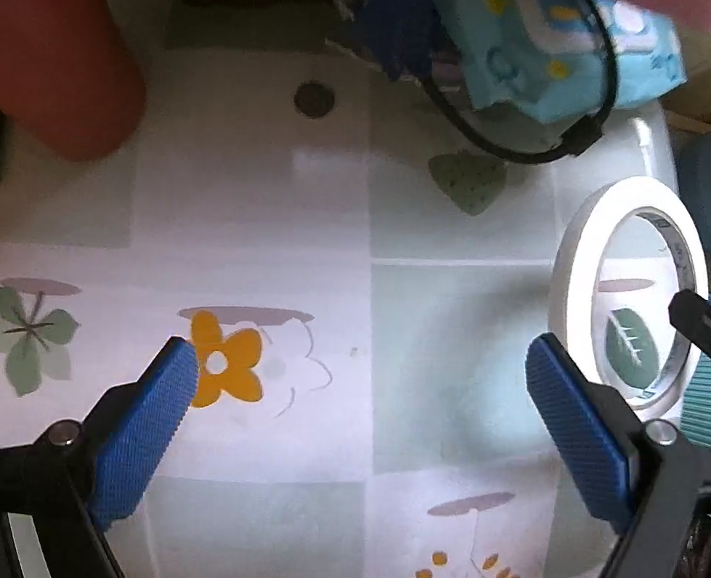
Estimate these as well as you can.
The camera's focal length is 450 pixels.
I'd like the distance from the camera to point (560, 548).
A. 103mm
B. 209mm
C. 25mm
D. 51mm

B.

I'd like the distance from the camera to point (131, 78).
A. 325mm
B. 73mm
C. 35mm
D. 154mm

D.

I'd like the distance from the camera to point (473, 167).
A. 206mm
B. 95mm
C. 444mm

A.

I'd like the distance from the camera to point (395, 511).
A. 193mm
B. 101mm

A.

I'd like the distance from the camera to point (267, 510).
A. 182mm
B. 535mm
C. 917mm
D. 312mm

A.

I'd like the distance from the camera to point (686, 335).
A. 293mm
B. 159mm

B.

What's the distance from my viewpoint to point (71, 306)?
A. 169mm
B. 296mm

A.

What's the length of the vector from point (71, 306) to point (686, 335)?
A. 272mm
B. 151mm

A.

